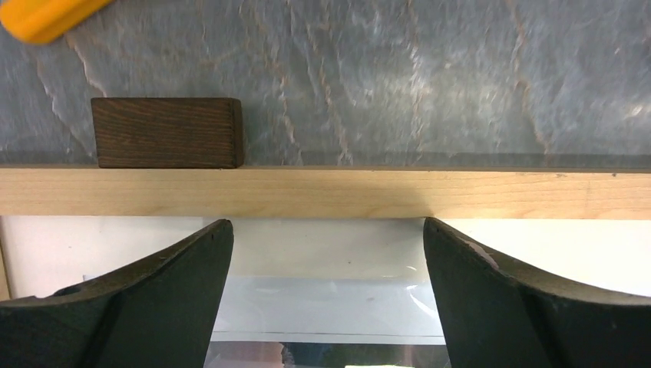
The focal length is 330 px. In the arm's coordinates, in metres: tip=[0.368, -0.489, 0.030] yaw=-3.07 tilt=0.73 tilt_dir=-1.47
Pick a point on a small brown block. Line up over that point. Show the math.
Small brown block: at (156, 133)
Where the gripper would land: (327, 219)
Offset right in the picture ~ -0.070 m
Offset up in the picture ~ 0.041 m
Picture right, in the arm's axes = (cos(yaw), sin(yaw)) = (cos(-3.07), sin(-3.07)) = (-0.997, -0.072)
Picture up, in the arm's axes = (-sin(yaw), cos(yaw)) = (0.072, -0.997)
Move = offset right * picture right + offset up * picture up = -0.070 * (-0.997, -0.072) + 0.041 * (0.072, -0.997) = (0.073, -0.036) m
Target = tip + move = (0.368, -0.489) + (0.073, -0.036) = (0.441, -0.525) m
Distance to move = sqrt(0.073**2 + (-0.036)**2) = 0.081 m
Lined up before the move (within 0.02 m)? 0.081 >= 0.02, so no
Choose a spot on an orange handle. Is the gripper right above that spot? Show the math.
Orange handle: at (37, 19)
Where the gripper would land: (327, 219)
Offset right in the picture ~ -0.113 m
Offset up in the picture ~ 0.086 m
Picture right, in the arm's axes = (cos(yaw), sin(yaw)) = (cos(-3.07), sin(-3.07)) = (-0.997, -0.072)
Picture up, in the arm's axes = (-sin(yaw), cos(yaw)) = (0.072, -0.997)
Move = offset right * picture right + offset up * picture up = -0.113 * (-0.997, -0.072) + 0.086 * (0.072, -0.997) = (0.119, -0.078) m
Target = tip + move = (0.368, -0.489) + (0.119, -0.078) = (0.487, -0.567) m
Distance to move = sqrt(0.119**2 + (-0.078)**2) = 0.142 m
Lined up (within 0.02 m)? 0.142 >= 0.02, so no
